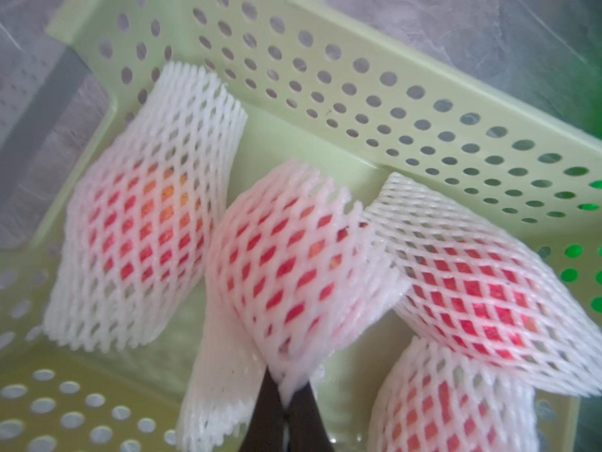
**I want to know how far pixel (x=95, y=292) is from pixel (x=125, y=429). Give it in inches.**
2.7 in.

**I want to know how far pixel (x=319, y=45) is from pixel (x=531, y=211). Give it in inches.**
6.5 in.

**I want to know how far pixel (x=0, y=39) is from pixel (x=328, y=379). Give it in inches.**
12.4 in.

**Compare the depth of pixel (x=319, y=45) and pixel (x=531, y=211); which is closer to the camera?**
Pixel (x=319, y=45).

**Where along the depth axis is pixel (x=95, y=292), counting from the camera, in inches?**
4.0 in.

